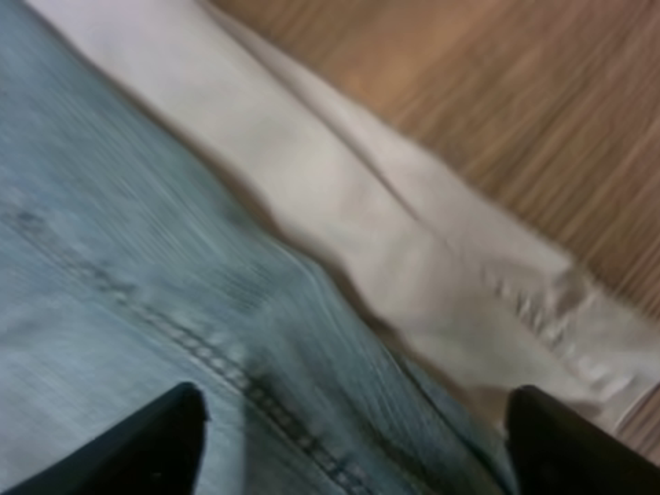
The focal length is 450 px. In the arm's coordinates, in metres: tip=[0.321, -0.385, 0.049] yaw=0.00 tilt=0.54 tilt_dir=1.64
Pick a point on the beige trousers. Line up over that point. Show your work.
Beige trousers: at (373, 206)
Going straight down, the gripper lands at: (359, 381)
Offset right in the picture ≈ 0.004 m
Offset up in the picture ≈ 0.050 m
Picture right, in the arm's axes = (cos(yaw), sin(yaw)) = (cos(0.00), sin(0.00)) = (1.000, 0.000)
Picture up, in the arm's axes = (-sin(yaw), cos(yaw)) = (0.000, 1.000)
Move = offset right · picture right + offset up · picture up = 0.004 · (1.000, 0.000) + 0.050 · (0.000, 1.000) = (0.004, 0.050) m
New position = tip + move = (0.321, -0.385) + (0.004, 0.050) = (0.325, -0.335) m
Distance to move = √(0.004² + 0.050²) = 0.050 m
Lined up already (within 0.02 m)? 0.050 ≥ 0.02, so no
